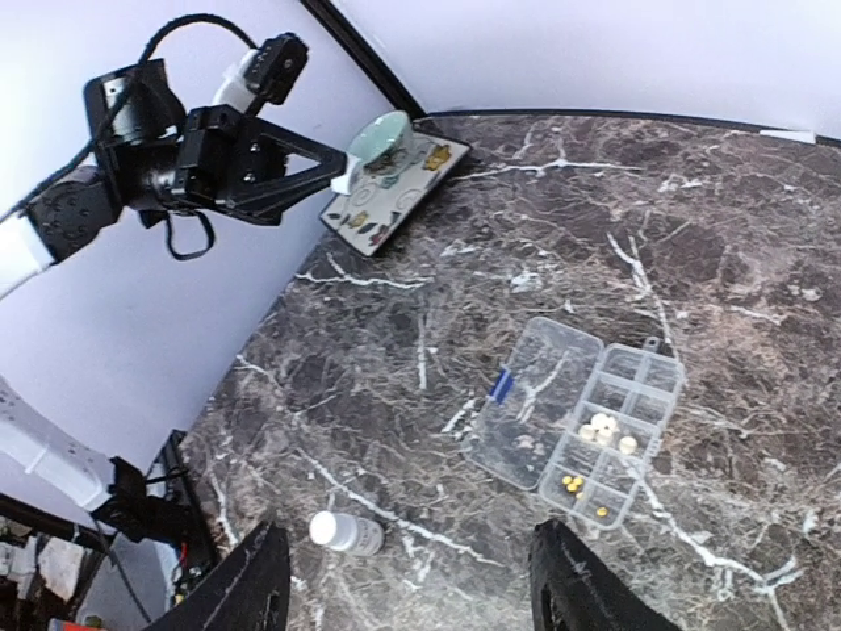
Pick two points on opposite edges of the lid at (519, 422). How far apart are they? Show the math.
Actual span ≈ 13.7 cm
Edges: (494, 474), (567, 326)
Span in pixels = √((567 − 494)² + (474 − 326)²) = 165 px
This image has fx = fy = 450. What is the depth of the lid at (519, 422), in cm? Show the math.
Depth = focal length × actual span ÷ span in pixels = 450 × 13.7 ÷ 165 = 37.4 cm
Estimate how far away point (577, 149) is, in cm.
47.0
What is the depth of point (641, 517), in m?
0.254
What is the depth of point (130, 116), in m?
0.275
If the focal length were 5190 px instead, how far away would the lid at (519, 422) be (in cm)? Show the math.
Depth = focal length × actual span ÷ span in pixels = 5190 × 13.7 ÷ 165 = 430.9 cm
